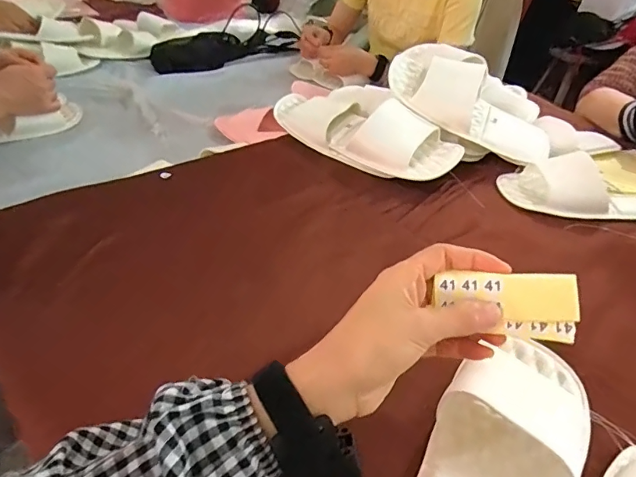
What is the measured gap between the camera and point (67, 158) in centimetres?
82.6

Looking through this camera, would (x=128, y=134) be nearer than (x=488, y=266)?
No

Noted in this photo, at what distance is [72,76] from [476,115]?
870 mm

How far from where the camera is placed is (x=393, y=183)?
0.633 metres

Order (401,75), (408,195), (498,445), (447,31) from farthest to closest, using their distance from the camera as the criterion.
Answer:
(447,31) → (401,75) → (408,195) → (498,445)

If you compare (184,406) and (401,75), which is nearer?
(184,406)

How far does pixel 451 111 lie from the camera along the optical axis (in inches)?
25.73

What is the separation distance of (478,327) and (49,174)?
2.601 ft

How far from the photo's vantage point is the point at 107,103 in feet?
3.091

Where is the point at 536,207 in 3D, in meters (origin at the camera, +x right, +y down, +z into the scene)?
(0.288, -0.041, 0.613)

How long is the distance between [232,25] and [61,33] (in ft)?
1.580

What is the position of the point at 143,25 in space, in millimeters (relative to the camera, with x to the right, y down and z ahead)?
(-493, -601, 1316)

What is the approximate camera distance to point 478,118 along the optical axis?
677 millimetres

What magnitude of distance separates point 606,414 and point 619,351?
0.280ft

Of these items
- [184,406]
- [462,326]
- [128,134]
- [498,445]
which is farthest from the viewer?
[128,134]

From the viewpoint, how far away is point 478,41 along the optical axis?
1.454 meters

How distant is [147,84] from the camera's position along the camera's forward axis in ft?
3.411

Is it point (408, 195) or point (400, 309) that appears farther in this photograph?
point (408, 195)

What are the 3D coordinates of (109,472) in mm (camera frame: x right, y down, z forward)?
(-117, 132, 262)

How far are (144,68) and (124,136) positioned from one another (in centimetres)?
28.4

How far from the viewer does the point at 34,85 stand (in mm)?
791

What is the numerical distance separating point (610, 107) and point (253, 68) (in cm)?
78.4

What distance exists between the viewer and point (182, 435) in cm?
25.5
